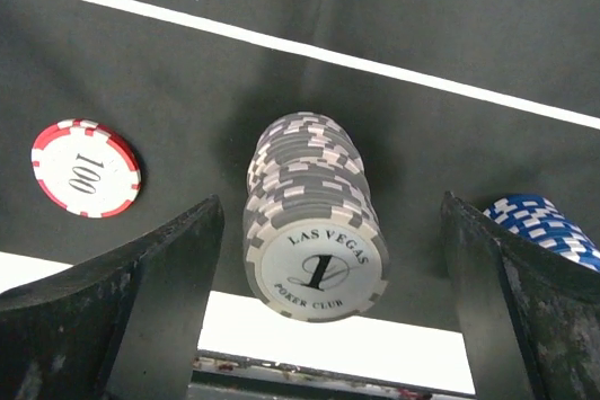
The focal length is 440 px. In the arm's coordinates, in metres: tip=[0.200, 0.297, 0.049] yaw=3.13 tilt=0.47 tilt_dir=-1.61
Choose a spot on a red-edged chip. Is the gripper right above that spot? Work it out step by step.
Red-edged chip: pixel (87, 170)
Spot straight below the gripper: (331, 208)
Gap right in the image ~ -0.096 m
Gap up in the image ~ 0.003 m
Image right, in the arm's axes = (cos(yaw), sin(yaw)) = (cos(3.13), sin(3.13)) = (-1.000, 0.012)
Image up, in the arm's axes = (-sin(yaw), cos(yaw)) = (-0.012, -1.000)
Move = gap right * image right + gap up * image up = -0.096 * (-1.000, 0.012) + 0.003 * (-0.012, -1.000) = (0.096, -0.004) m
Target = tip + move = (0.200, 0.297) + (0.096, -0.004) = (0.296, 0.293) m
Distance to move = sqrt(0.096**2 + (-0.004)**2) = 0.096 m
Lined up (within 0.02 m)? 0.096 >= 0.02, so no
